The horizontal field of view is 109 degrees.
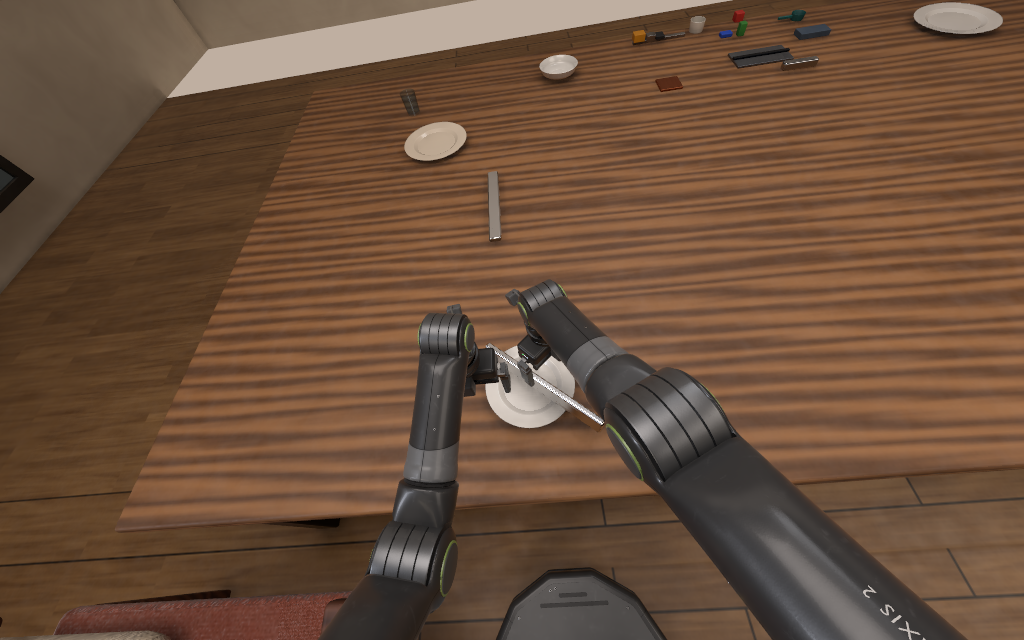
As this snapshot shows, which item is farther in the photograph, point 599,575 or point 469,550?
point 469,550

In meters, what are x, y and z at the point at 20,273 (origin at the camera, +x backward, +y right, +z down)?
(-2.655, -3.531, -0.334)

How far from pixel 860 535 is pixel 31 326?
4.447m

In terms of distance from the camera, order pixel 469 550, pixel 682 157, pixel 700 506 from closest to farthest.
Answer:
pixel 700 506, pixel 682 157, pixel 469 550

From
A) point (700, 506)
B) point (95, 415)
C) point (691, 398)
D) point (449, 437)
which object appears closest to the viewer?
point (700, 506)

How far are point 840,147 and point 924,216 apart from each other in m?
0.342

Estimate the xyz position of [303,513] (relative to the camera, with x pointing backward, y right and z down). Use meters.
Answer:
(-0.828, -0.467, 0.433)

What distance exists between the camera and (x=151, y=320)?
88.35 inches

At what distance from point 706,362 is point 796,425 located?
0.212m

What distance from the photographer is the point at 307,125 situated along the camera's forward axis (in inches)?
68.59

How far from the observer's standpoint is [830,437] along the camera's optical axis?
77.4cm

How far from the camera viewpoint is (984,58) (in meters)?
1.366

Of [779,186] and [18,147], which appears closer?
[779,186]

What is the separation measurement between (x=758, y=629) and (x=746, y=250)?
120.2cm

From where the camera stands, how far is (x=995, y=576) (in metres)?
1.178

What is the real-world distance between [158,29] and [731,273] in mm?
6033

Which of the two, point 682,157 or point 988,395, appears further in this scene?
point 682,157

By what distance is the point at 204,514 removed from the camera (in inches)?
33.62

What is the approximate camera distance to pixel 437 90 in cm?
176.0

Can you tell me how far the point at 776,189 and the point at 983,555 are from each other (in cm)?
137.7

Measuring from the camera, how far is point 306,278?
1213mm

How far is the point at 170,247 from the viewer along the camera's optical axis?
259.4 centimetres

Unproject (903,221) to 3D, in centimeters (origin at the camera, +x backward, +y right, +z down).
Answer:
(-103.4, 109.5, -27.6)
